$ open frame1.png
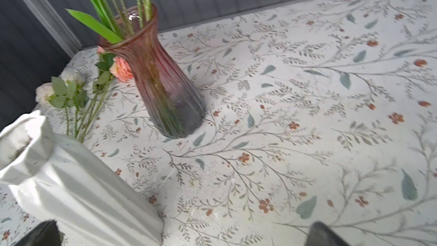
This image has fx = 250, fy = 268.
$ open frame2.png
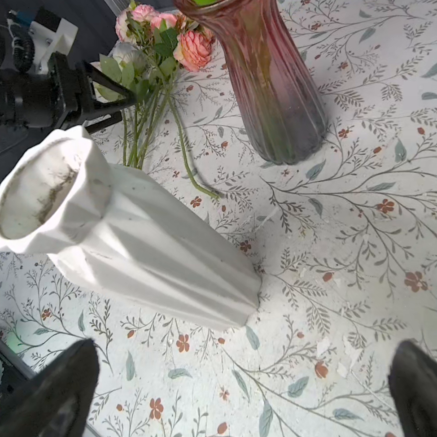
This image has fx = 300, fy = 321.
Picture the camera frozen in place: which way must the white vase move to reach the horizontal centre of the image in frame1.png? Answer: right
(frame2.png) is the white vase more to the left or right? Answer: left
